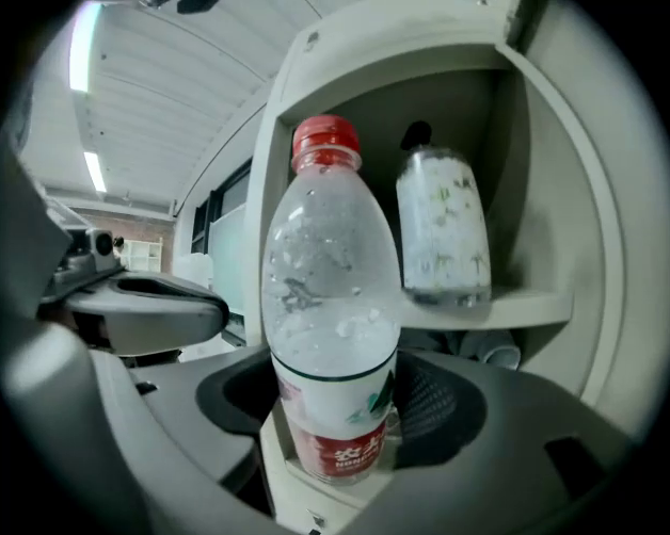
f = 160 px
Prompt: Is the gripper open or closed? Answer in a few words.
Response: Partly open, around a bottle.

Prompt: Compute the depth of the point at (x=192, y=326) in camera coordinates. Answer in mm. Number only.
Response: 75

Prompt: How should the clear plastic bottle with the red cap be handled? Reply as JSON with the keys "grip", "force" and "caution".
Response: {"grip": "hold it around the body from both sides", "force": "gentle but firm", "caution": "the thin plastic can dent if squeezed too hard, so keep it upright and avoid crushing it"}

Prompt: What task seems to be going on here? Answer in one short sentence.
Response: The gripper seems to be taking a plastic bottle from a shelf or putting it there.

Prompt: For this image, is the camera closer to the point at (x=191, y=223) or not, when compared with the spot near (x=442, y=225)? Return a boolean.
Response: False

